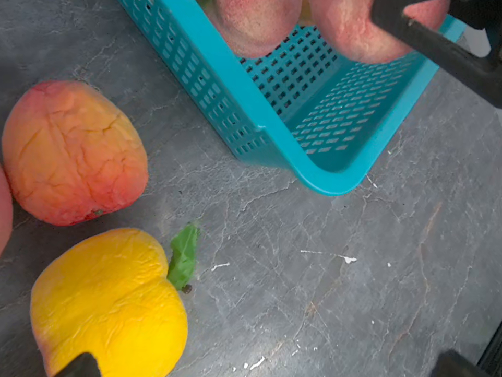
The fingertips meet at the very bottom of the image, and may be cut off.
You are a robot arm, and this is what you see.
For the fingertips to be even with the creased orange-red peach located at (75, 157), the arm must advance 92 mm.
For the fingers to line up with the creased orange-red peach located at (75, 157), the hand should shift 92 mm left.
